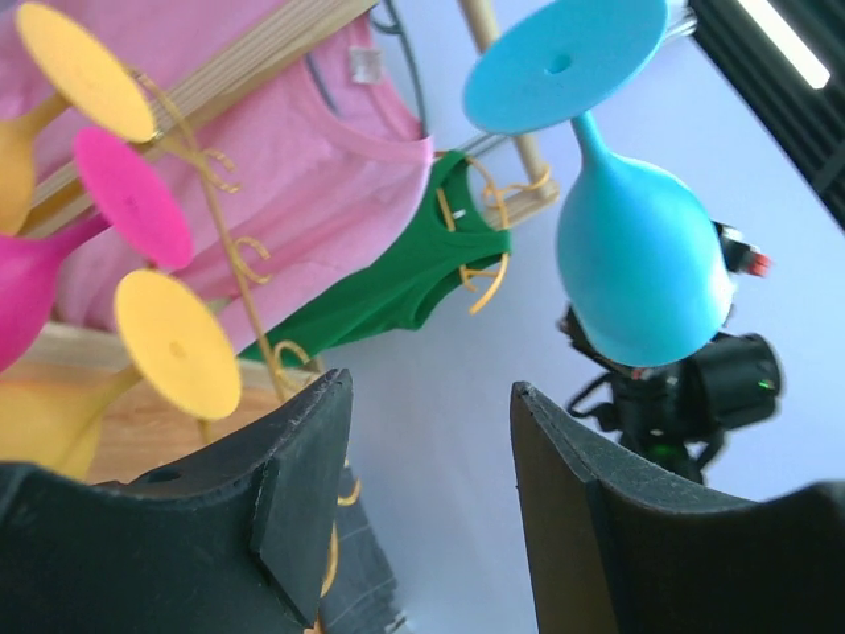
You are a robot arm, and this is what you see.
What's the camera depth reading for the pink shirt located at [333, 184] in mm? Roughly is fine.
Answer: 499 mm
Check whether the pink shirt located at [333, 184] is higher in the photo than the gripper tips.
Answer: Yes
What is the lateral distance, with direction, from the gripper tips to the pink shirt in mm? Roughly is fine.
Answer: Left: 101 mm
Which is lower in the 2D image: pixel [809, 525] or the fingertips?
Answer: Pixel [809, 525]
